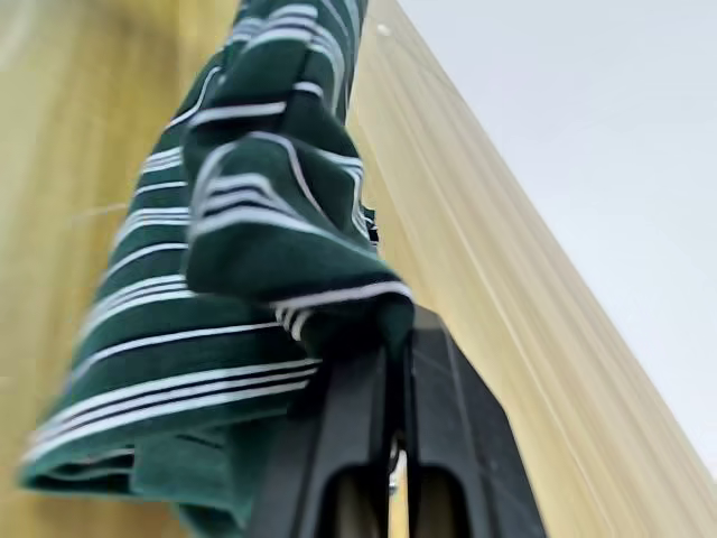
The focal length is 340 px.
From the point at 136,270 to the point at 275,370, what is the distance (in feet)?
0.219

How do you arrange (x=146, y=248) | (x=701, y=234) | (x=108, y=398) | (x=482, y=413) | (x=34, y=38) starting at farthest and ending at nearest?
(x=701, y=234) → (x=34, y=38) → (x=146, y=248) → (x=108, y=398) → (x=482, y=413)

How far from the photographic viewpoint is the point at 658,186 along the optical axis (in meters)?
0.512

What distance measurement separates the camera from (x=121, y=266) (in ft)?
0.398

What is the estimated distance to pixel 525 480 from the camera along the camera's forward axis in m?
0.055

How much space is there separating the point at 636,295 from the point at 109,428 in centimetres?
66.0

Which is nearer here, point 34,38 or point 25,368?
point 25,368

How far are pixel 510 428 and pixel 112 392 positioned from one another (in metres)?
0.096

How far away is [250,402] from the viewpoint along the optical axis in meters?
0.082

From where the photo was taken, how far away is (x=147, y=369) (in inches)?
3.50

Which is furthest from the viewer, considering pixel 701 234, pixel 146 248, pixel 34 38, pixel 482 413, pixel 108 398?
pixel 701 234

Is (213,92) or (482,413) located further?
(213,92)

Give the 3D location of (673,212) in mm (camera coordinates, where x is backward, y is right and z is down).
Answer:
(-499, 453, -113)

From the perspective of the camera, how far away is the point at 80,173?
7.12 inches

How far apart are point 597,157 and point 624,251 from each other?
16.2 centimetres

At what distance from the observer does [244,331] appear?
9.1 cm

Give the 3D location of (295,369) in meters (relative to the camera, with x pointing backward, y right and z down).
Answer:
(-0.087, -0.018, 0.020)

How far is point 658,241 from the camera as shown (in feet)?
1.678

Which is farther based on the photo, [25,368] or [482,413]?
[25,368]

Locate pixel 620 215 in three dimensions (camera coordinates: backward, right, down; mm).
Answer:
(-543, 403, -117)

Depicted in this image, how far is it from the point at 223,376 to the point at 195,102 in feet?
0.501

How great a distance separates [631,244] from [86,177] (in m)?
0.667

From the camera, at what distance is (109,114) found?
0.696 feet
